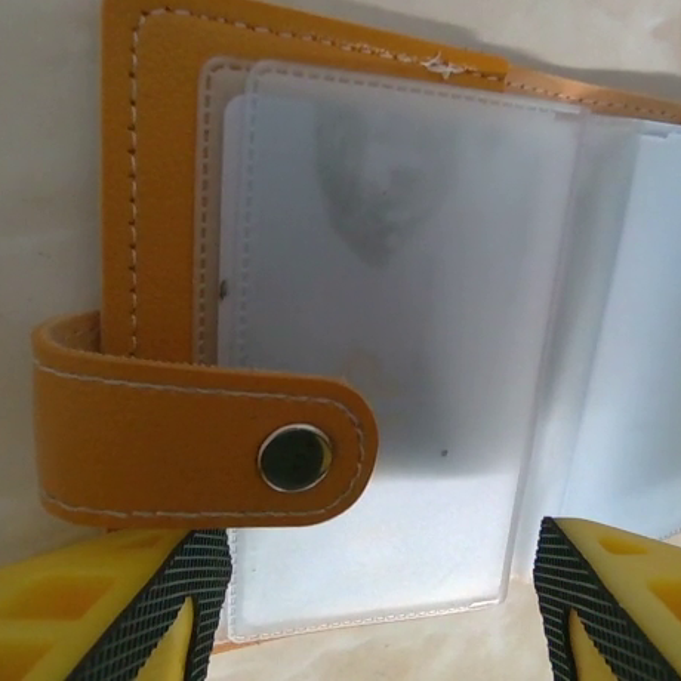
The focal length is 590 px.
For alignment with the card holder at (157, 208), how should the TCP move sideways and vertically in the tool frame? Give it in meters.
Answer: Left by 0.029 m; up by 0.053 m
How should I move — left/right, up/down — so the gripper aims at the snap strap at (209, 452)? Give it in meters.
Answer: Left by 0.020 m; up by 0.030 m
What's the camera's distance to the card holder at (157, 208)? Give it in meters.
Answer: 0.076 m
